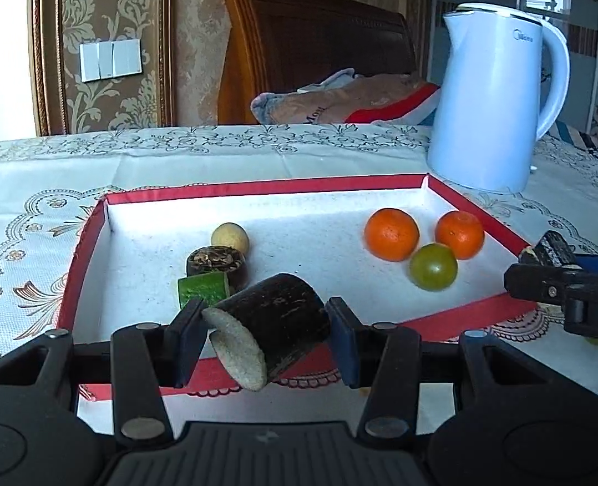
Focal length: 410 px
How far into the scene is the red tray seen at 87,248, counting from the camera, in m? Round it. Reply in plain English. The red tray seen at 87,248 sits 0.26 metres from the camera.
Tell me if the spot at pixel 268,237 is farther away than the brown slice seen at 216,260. Yes.
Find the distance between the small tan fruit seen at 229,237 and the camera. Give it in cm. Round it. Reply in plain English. The small tan fruit seen at 229,237 sits 30 centimetres from the camera.
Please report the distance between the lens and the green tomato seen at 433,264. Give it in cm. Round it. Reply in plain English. Relative to the camera, the green tomato seen at 433,264 sits at a depth of 27 centimetres.
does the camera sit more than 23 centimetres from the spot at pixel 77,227 Yes.
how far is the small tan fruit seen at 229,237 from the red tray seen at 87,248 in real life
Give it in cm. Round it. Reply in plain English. The estimated distance from the small tan fruit seen at 229,237 to the red tray seen at 87,248 is 10 centimetres.
